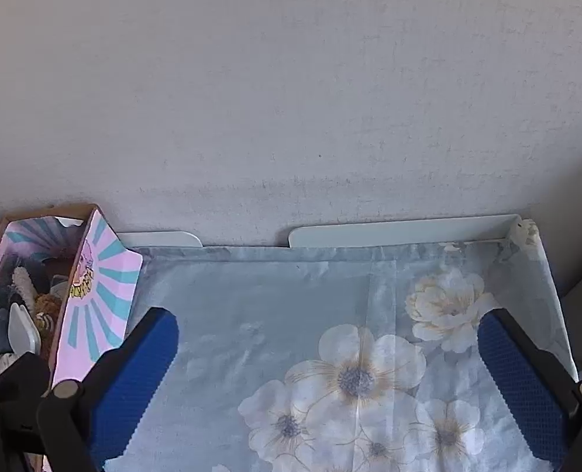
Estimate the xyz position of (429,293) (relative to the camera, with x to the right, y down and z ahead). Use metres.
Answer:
(0.157, 0.069, 0.390)

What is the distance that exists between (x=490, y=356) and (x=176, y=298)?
0.387m

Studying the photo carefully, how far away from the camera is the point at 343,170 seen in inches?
13.31

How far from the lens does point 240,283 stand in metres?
0.426

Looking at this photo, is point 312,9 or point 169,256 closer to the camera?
point 312,9

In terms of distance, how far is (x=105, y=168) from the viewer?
1.012 ft

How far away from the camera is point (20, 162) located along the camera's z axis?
29.2cm

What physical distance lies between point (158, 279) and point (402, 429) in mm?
334

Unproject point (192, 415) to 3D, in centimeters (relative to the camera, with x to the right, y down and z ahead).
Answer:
(-10.9, 19.5, 34.3)

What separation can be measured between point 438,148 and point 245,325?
27.9 cm

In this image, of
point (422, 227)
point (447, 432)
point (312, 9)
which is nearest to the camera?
point (312, 9)

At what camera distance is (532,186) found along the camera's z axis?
35.4 cm

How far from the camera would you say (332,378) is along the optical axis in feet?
1.162

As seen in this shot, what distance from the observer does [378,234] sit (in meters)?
0.419

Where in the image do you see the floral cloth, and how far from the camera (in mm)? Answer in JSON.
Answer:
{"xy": [354, 372], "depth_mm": 354}

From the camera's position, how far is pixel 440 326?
0.367 m

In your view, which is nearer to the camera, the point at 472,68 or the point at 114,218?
the point at 472,68

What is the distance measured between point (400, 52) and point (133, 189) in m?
0.275
